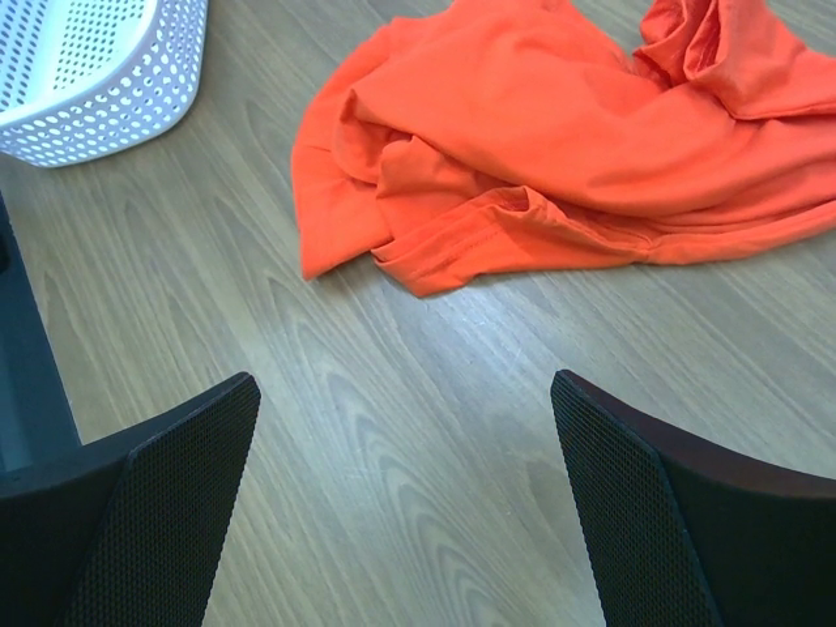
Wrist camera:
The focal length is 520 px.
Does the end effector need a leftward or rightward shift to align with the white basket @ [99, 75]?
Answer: left
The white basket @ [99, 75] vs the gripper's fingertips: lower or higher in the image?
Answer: higher
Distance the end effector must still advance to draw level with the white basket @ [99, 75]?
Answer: 29.1 cm
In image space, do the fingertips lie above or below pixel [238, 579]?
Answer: above
